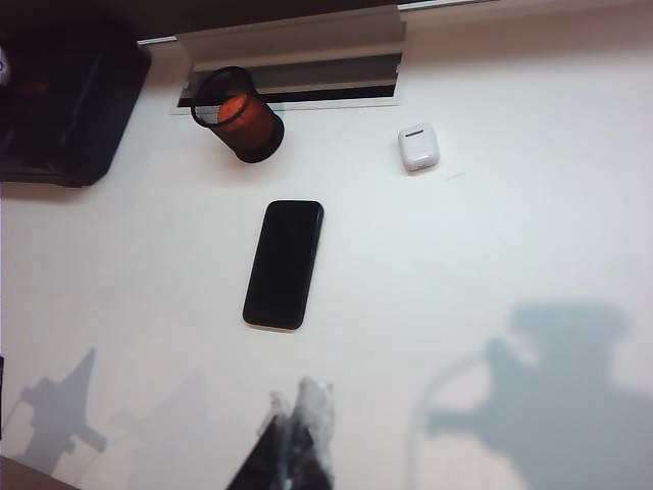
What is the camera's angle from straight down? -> 31 deg
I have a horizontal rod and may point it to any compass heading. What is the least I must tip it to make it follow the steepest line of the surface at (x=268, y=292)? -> 1 deg
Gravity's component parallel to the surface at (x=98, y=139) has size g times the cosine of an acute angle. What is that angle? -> 1 deg
